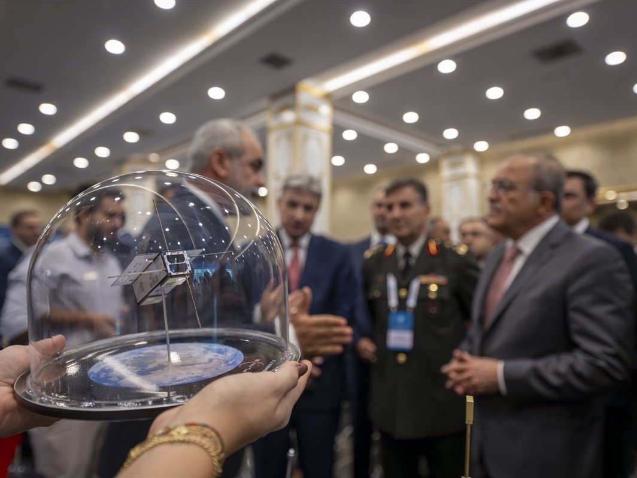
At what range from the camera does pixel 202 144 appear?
163cm

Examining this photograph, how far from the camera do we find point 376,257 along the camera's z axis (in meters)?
2.50

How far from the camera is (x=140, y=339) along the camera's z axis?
33.4 inches

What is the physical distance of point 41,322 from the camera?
78 cm

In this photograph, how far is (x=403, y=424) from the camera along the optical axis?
6.28 ft

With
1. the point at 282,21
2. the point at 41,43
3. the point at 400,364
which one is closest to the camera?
the point at 41,43

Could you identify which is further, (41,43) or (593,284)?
(593,284)

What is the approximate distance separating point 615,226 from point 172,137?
190 centimetres

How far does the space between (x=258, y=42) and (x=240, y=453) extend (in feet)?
6.00

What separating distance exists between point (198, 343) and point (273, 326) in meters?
0.15

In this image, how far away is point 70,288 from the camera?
81cm

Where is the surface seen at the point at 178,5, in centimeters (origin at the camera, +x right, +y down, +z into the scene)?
(-35, -59, 101)

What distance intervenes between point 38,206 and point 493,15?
8.56 feet

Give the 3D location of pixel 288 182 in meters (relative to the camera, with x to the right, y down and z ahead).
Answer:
(-0.17, -0.32, 2.27)

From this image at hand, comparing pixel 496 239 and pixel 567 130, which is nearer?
pixel 567 130

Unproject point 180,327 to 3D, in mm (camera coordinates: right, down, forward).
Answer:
(-328, 210, 953)

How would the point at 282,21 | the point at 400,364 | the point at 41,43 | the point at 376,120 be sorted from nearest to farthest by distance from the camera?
1. the point at 41,43
2. the point at 282,21
3. the point at 400,364
4. the point at 376,120

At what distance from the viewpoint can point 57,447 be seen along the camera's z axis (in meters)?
1.23

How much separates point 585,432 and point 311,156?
484 centimetres

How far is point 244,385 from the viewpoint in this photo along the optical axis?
0.55 meters

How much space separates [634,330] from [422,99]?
196cm

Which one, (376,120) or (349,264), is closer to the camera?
(349,264)

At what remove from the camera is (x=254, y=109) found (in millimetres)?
5431
